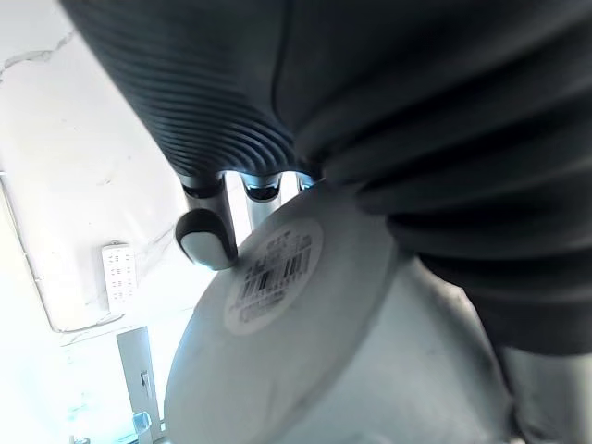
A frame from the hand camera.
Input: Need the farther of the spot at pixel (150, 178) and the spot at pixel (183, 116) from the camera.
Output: the spot at pixel (150, 178)
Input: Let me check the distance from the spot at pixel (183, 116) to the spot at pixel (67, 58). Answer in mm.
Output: about 658 millimeters
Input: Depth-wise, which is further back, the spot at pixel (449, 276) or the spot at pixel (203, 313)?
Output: the spot at pixel (203, 313)
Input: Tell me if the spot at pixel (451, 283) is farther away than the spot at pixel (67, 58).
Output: nope
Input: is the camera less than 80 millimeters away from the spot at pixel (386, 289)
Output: yep
